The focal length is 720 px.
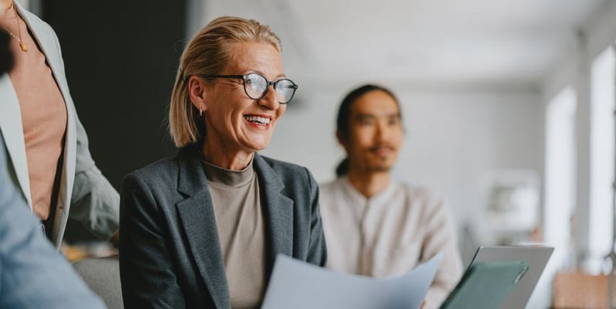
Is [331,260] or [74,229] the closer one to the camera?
[331,260]

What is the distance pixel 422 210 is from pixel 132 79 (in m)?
2.57

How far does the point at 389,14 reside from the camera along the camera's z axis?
802cm

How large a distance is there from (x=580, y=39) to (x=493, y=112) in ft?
15.4

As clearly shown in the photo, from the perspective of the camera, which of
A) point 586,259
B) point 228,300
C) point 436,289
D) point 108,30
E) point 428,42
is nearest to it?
point 228,300

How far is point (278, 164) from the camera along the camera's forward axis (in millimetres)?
1591

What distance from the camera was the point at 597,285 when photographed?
4378 millimetres

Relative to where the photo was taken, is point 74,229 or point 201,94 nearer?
point 201,94

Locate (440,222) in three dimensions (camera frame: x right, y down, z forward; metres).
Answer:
(0.42, 0.22, 2.27)

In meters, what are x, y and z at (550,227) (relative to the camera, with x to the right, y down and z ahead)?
(3.83, 1.15, 11.28)

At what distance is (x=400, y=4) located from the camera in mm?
7578

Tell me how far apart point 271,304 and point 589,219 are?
746cm

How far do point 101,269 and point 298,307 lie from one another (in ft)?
2.05

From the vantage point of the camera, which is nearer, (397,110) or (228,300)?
(228,300)

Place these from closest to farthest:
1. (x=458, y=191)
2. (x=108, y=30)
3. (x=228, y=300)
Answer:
(x=228, y=300), (x=108, y=30), (x=458, y=191)

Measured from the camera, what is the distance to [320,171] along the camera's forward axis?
13789mm

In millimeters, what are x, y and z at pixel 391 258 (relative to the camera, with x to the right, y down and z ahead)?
(260, 324, 2234)

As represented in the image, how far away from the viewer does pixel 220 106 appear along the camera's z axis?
1.43 meters

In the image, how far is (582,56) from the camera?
8514 millimetres

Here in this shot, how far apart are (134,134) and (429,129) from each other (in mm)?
9571

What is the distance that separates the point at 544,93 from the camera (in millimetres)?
12138

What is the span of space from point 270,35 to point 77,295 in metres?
0.85

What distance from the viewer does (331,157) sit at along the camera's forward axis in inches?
537
